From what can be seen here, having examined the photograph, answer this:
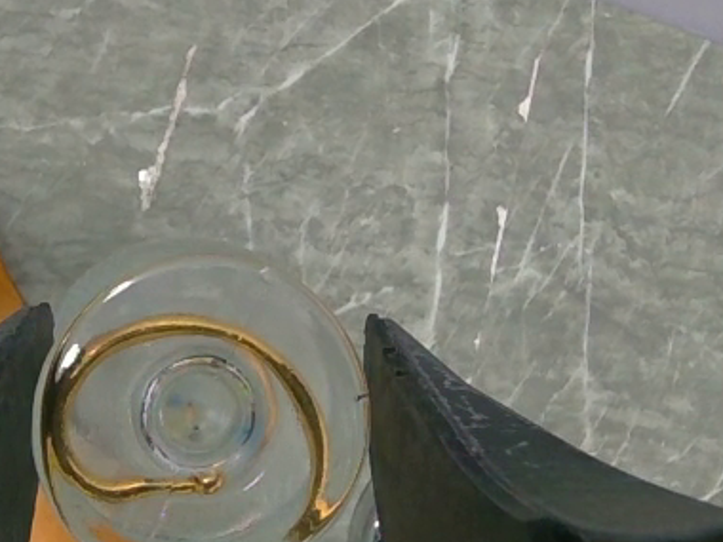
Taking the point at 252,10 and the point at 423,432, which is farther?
the point at 252,10

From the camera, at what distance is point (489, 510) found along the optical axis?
2.85 inches

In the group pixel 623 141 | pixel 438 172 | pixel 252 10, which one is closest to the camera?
pixel 252 10

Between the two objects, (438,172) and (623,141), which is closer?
(438,172)

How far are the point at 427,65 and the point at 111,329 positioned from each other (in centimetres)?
43.4

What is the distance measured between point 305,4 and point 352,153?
9.8 centimetres

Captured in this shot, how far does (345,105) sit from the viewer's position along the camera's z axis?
0.518 metres

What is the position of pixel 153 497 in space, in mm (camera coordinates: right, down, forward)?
(-35, 38, 138)

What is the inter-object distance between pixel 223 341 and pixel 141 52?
378mm

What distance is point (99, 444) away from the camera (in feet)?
0.443

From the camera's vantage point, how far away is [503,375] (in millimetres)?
548

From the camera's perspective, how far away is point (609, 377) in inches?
22.60

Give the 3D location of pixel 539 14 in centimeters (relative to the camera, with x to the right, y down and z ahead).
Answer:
(11.8, -17.3, 56.5)

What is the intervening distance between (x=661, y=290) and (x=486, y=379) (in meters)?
0.142

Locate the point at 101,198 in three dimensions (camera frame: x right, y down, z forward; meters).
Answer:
(-0.153, -0.042, 0.466)

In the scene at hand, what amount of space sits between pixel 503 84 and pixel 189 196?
222mm

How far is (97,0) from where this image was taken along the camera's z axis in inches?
18.42

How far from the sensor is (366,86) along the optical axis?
0.523m

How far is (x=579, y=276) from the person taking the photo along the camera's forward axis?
0.569m

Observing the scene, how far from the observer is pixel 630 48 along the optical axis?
58.8 centimetres

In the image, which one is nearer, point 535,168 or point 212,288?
point 212,288

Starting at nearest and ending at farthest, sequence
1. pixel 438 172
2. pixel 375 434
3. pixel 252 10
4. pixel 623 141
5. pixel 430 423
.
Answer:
pixel 430 423
pixel 375 434
pixel 252 10
pixel 438 172
pixel 623 141

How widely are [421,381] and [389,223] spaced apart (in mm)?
417
